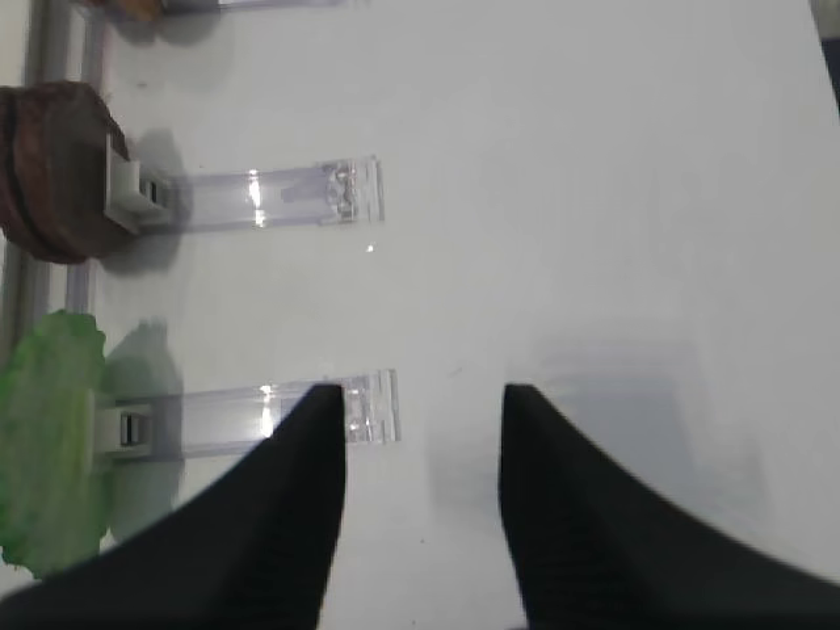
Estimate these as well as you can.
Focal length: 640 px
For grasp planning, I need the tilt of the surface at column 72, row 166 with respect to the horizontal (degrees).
90°
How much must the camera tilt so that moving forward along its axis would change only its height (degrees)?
12°
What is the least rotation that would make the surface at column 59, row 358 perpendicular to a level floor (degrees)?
2°
